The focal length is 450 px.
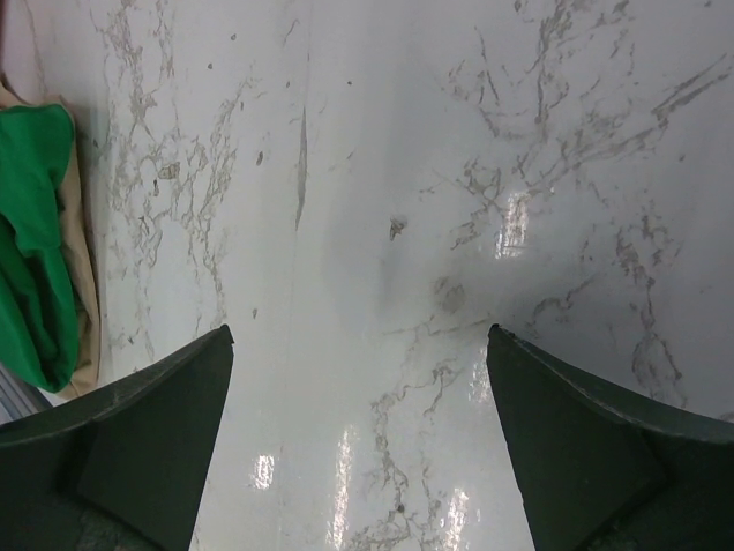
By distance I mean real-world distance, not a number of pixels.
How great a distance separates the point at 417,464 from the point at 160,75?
9.80 inches

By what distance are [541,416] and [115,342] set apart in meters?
0.354

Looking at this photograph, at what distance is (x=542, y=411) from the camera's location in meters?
0.105

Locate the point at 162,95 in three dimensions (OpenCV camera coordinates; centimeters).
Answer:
(-11.9, -10.5, 26.0)

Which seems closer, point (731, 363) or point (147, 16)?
point (731, 363)

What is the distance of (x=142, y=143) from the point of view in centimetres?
28.3

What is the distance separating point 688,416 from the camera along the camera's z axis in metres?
0.078

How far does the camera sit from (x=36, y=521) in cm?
6.2

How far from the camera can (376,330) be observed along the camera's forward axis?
0.185 meters

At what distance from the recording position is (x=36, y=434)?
0.068m

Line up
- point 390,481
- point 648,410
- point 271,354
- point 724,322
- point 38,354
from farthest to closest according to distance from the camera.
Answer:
1. point 38,354
2. point 271,354
3. point 390,481
4. point 724,322
5. point 648,410

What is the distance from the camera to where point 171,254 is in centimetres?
28.1

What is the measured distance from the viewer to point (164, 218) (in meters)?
0.281

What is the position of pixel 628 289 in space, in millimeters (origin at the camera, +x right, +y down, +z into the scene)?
(73, 4, 125)

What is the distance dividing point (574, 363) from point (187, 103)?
22.9 centimetres

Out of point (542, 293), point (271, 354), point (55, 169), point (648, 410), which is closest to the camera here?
point (648, 410)

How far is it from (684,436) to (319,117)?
165 mm

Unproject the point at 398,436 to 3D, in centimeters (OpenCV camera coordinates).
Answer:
(1.3, 6.7, 18.7)

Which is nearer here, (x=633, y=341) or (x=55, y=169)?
(x=633, y=341)

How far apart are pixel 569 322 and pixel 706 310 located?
3.4cm

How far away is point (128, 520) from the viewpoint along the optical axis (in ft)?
0.275
